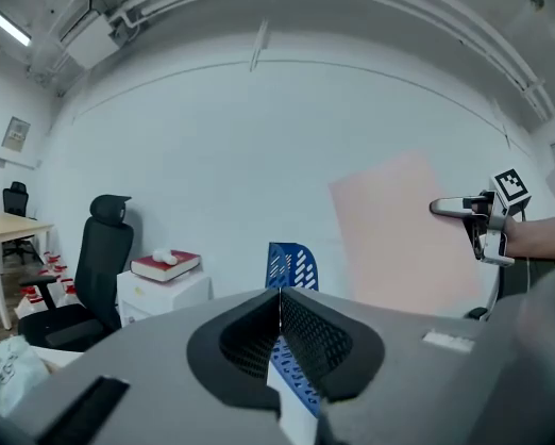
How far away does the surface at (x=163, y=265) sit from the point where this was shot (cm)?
53.6 cm
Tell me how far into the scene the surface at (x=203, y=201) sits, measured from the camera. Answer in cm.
78.1 cm
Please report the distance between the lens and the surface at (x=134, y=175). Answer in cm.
82.9 cm
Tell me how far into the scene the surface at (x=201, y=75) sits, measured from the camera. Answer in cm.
80.4 cm
